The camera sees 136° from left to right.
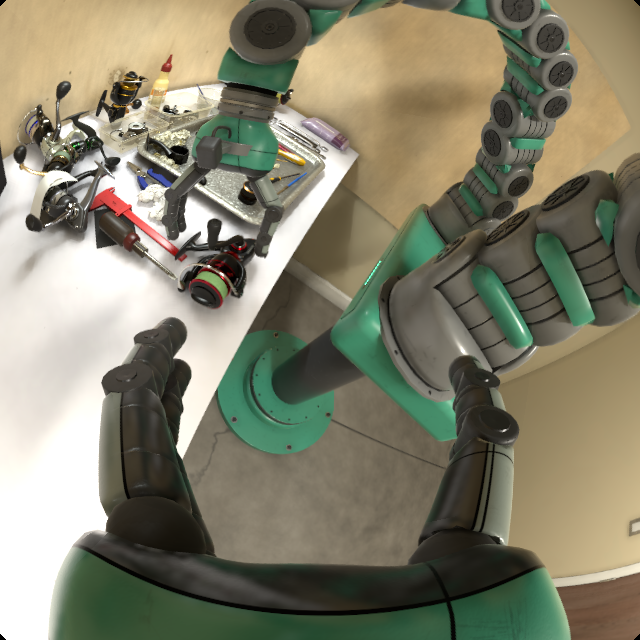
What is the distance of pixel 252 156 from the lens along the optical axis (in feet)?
0.739

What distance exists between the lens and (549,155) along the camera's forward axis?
2.044 feet

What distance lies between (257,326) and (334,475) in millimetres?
766

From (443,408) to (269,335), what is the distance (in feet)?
3.086

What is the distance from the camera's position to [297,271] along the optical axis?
4.757 feet

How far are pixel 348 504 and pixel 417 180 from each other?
4.648ft

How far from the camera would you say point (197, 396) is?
260 millimetres

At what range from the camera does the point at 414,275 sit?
0.297 meters

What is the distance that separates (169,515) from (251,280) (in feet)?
1.166

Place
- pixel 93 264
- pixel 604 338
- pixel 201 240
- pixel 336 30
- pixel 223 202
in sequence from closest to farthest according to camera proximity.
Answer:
pixel 93 264, pixel 201 240, pixel 223 202, pixel 336 30, pixel 604 338

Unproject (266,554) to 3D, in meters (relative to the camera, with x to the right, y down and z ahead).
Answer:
(-0.205, 0.900, 0.748)

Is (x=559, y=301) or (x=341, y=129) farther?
(x=341, y=129)

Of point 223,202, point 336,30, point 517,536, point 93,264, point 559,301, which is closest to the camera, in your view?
point 559,301

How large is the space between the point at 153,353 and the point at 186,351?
0.697ft

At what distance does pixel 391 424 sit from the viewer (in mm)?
1386

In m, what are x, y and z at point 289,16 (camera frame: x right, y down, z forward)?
(-0.025, -0.248, 0.118)

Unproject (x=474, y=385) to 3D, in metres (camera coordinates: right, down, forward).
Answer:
(0.063, 0.027, 0.096)

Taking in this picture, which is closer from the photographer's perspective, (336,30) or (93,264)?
(93,264)

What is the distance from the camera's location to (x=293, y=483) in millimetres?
961

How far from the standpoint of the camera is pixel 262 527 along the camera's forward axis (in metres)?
0.803

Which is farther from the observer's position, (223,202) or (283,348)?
(283,348)

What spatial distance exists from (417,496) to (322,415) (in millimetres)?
811

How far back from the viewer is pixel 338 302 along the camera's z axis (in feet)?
5.053
